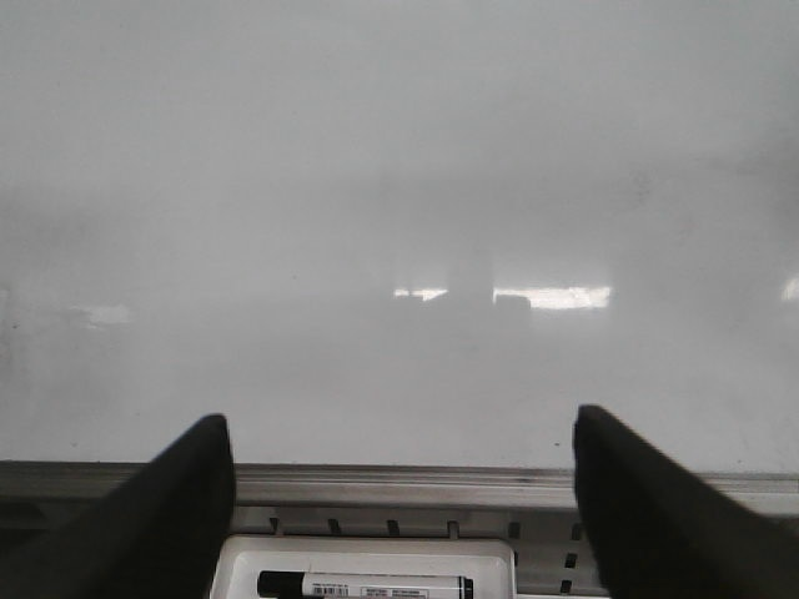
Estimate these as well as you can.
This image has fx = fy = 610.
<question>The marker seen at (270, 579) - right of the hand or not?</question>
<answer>No</answer>
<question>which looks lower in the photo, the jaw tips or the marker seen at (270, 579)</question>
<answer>The marker seen at (270, 579)</answer>
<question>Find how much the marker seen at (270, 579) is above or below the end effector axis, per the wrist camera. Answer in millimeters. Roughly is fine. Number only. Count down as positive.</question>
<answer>261</answer>
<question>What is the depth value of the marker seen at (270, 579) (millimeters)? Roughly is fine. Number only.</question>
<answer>417</answer>
